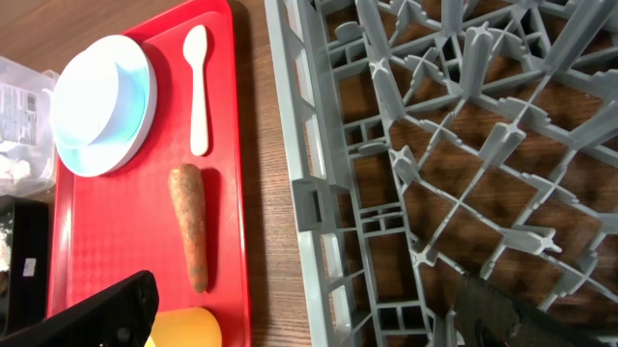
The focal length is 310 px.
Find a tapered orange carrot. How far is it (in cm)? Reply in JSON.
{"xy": [185, 174], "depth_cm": 30.6}
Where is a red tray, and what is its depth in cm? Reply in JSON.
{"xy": [117, 234], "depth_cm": 37.7}
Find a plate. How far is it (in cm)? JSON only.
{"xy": [91, 160], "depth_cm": 38.7}
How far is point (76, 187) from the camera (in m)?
0.42
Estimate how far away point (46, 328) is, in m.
0.06
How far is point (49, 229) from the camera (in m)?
0.43
